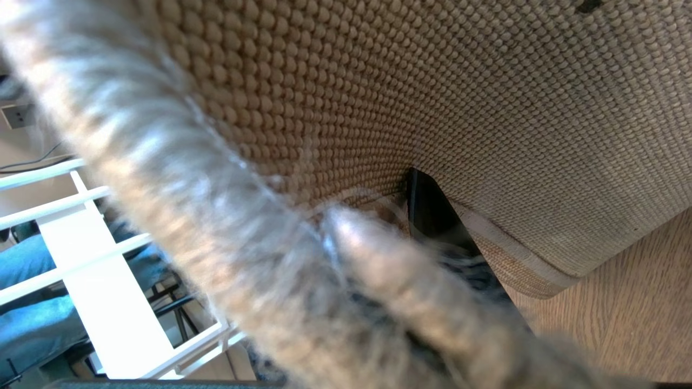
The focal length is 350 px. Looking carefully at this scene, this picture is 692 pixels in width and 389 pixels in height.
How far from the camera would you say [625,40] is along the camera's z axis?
0.118m

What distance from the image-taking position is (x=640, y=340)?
342mm

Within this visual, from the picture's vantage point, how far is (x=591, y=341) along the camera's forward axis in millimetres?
381

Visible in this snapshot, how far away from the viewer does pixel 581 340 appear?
388mm

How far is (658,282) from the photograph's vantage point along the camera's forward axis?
312mm

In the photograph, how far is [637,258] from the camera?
0.317 metres

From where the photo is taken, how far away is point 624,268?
32.8 centimetres

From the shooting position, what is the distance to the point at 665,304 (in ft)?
1.033
